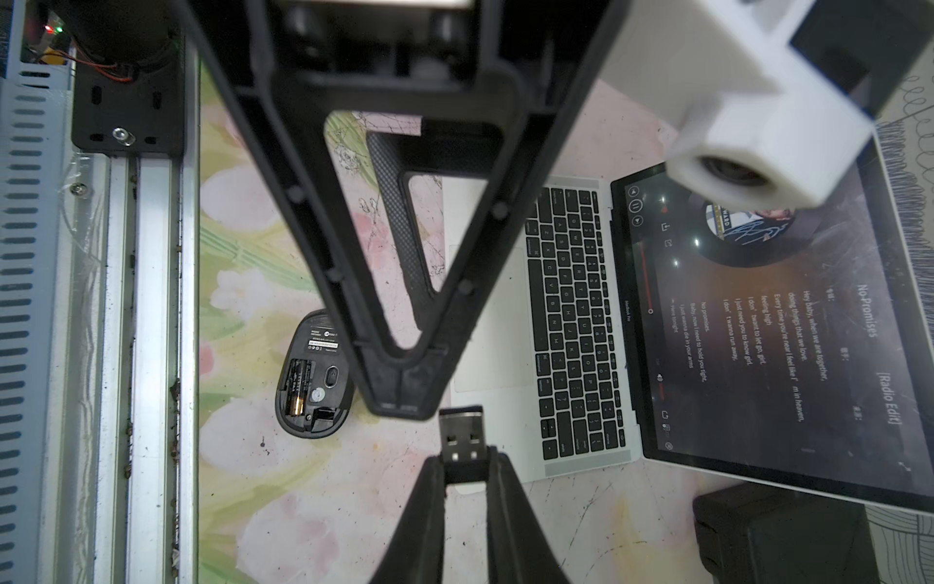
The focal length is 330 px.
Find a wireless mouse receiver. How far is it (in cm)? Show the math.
Location: (459, 430)
Edge pixels: (460, 408), (467, 483)
Size in pixels = √((467 − 460)² + (483 − 408)²) = 75 px
Physical size ≈ 2.0 cm
Depth = focal length × physical size ÷ size in pixels = 330 × 2.0 ÷ 75 = 8.8 cm
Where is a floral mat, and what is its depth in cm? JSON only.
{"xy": [314, 505], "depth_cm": 27.5}
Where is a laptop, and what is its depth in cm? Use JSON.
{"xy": [571, 314], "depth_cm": 36.3}
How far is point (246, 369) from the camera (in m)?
0.278
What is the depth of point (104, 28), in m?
0.246
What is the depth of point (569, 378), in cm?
35.1
